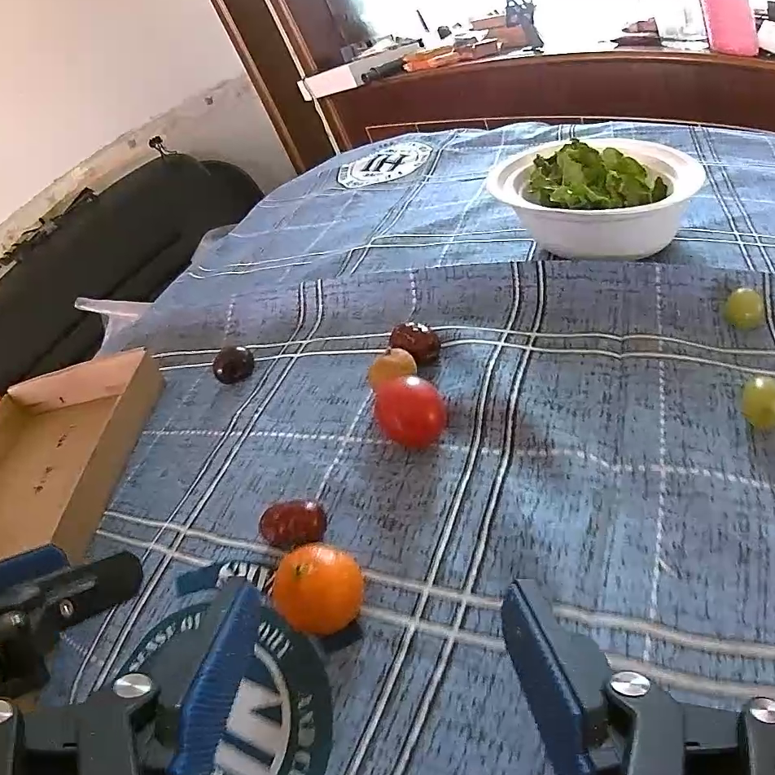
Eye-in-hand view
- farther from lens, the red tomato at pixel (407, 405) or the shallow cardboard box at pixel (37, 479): shallow cardboard box
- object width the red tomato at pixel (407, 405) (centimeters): 3.3
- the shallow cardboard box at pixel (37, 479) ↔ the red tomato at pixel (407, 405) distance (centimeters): 31.3
